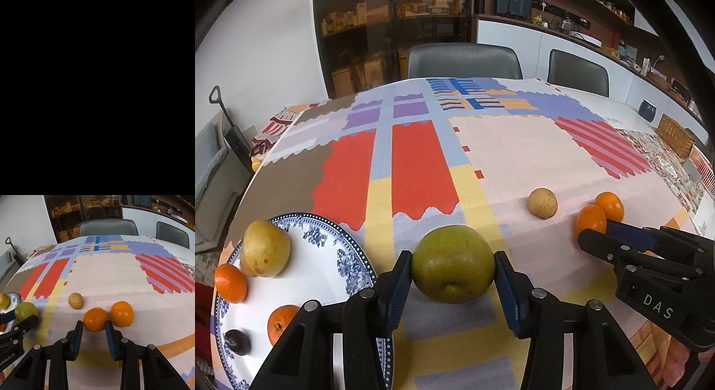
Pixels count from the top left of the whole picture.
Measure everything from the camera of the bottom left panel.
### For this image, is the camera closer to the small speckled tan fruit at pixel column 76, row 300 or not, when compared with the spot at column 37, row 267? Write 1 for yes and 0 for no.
1

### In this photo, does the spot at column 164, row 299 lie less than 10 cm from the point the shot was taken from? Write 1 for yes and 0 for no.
0

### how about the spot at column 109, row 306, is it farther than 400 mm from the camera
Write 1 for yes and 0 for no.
0

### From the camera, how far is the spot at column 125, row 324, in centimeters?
About 11.3 cm from the camera.

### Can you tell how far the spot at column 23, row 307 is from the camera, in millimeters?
Looks like 116 mm.

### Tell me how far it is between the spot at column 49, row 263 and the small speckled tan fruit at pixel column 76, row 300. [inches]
Somewhere around 9.7 in.

